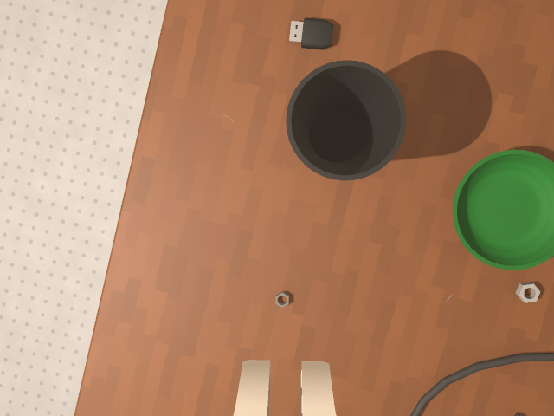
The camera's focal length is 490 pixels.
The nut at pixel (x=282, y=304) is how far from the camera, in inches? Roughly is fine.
14
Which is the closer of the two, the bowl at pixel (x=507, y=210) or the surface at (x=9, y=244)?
bowl at pixel (x=507, y=210)
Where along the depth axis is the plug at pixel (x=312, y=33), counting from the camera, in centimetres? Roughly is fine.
35
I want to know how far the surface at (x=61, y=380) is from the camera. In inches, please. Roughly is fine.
45
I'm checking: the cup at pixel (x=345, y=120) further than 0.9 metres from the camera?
no
